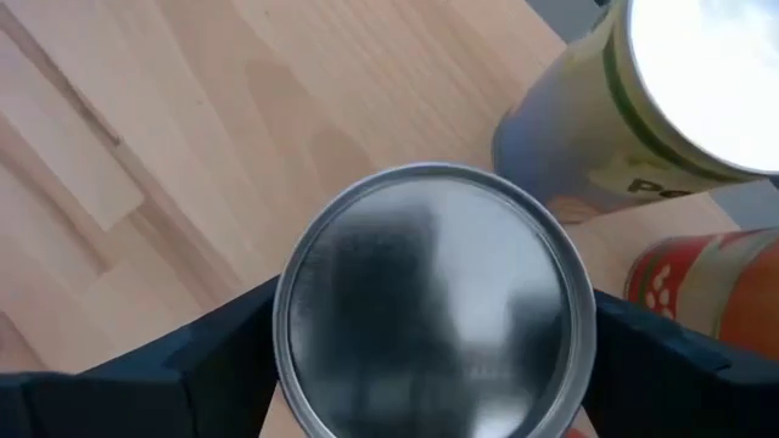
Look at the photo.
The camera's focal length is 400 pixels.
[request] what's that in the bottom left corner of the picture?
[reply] a black gripper finger
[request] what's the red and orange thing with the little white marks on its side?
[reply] a can
[request] Quick one: fingertip distance to the silver-topped can at (433, 319)?
[reply] 1.1 in
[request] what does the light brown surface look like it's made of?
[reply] it looks like it's made of wood.
